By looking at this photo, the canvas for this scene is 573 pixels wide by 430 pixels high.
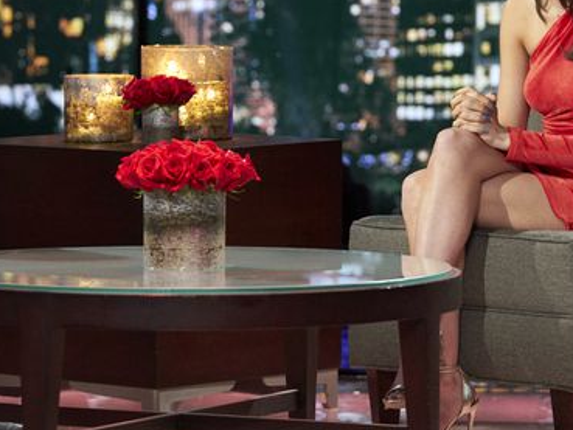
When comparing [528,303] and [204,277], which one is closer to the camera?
[204,277]

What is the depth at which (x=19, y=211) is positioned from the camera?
32.0 ft

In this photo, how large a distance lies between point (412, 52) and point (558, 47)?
13.6ft

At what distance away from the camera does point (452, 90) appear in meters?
13.6

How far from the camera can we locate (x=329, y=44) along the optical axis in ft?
44.0

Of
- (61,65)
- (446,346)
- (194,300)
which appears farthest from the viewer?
(61,65)

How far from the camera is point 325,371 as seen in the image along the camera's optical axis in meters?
9.88

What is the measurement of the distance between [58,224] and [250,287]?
9.02ft

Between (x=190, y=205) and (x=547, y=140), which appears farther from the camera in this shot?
(x=547, y=140)

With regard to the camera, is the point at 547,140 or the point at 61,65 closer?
the point at 547,140

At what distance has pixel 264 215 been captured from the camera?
9620 mm

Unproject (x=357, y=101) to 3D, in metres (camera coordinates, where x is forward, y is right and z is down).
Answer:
(13.50, 0.23, -0.36)

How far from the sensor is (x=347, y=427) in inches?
295

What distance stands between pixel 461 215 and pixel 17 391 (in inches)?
47.4

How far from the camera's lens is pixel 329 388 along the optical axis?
9.98 metres

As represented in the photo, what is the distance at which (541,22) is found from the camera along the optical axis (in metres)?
9.46

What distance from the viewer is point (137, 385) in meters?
9.08

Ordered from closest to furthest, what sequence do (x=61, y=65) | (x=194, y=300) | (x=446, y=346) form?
(x=194, y=300) < (x=446, y=346) < (x=61, y=65)

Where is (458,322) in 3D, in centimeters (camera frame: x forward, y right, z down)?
(885, 36, 22)

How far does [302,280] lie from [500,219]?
197cm

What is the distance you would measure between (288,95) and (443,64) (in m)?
0.50

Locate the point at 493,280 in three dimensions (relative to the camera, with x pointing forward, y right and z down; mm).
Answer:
(8878, 434, 137)

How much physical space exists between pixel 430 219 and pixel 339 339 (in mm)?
1113
